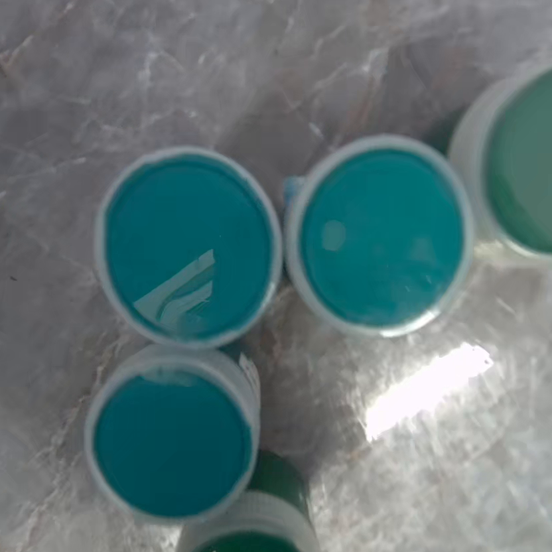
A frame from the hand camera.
Question: How wide does the teal paint can at pixel (188, 246) measure in centimeters?
Answer: 3.3

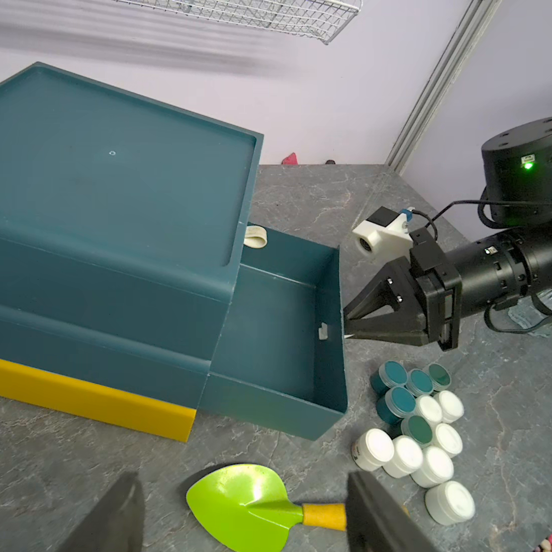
Question: How wide does the white can at pixel (449, 501) measure in centimeters?
Answer: 4.5

